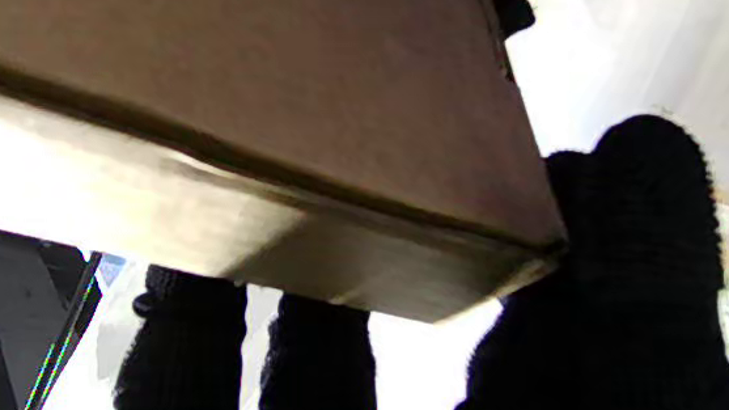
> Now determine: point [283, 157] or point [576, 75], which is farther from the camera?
Point [576, 75] is the more distant one.
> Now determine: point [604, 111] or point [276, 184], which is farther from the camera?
Point [604, 111] is the more distant one.
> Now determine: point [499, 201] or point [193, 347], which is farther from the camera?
Point [193, 347] is the more distant one.
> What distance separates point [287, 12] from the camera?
That's 102 mm.
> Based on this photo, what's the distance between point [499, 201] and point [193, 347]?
Roughly 63 mm.
